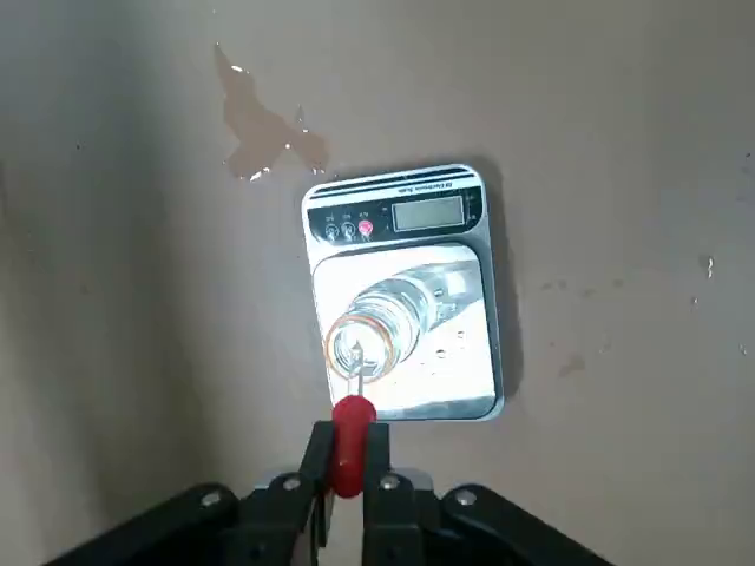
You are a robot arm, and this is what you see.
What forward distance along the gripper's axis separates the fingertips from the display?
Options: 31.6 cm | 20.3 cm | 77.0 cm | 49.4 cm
20.3 cm
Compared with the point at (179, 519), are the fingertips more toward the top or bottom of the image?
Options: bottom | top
top
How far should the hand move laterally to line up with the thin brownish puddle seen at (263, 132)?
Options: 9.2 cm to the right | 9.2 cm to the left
9.2 cm to the left
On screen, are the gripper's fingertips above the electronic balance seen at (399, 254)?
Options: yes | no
no
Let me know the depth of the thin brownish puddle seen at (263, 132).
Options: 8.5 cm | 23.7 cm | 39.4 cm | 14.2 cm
39.4 cm
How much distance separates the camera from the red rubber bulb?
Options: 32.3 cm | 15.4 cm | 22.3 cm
15.4 cm
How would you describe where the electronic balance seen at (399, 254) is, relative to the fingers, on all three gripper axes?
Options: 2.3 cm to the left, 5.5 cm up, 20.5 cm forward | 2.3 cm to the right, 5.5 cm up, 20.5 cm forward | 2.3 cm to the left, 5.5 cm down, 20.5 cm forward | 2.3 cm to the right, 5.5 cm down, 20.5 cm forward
2.3 cm to the right, 5.5 cm up, 20.5 cm forward
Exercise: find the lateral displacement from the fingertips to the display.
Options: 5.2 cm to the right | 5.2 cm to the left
5.2 cm to the right
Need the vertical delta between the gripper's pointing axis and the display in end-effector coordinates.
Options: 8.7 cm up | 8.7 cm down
8.7 cm up
